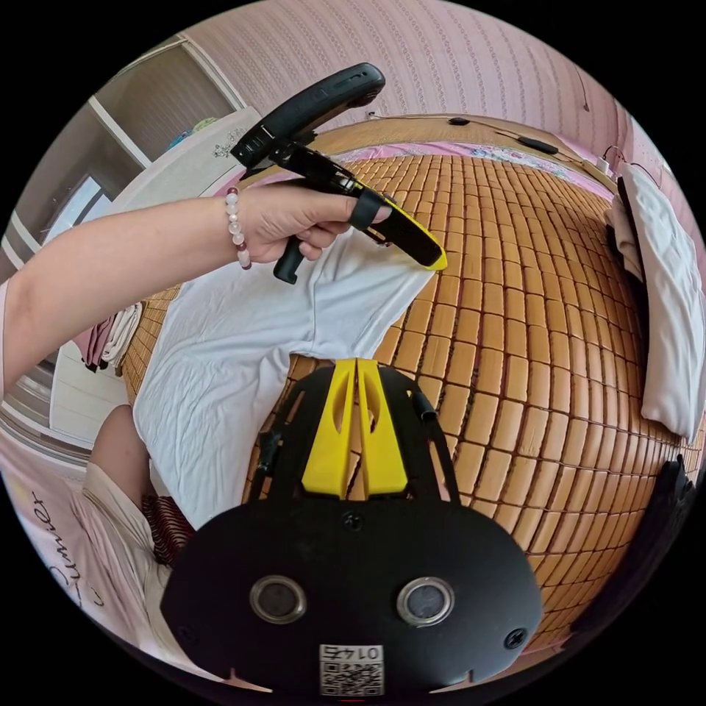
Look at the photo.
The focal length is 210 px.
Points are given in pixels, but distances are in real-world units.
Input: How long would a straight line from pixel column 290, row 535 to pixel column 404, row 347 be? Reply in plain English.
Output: The distance is about 16.9 cm.
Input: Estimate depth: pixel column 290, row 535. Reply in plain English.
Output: Depth: 3.9 cm.
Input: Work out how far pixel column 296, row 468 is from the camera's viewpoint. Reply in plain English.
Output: Close to 6.1 cm.
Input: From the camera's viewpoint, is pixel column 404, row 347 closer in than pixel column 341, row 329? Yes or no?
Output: yes
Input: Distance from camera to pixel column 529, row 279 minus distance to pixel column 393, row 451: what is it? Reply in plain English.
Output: Depth difference is 10.2 cm.
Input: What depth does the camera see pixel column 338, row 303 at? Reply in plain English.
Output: Depth: 23.2 cm.
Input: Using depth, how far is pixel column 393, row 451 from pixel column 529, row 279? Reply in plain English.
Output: I'd say 24.1 cm.
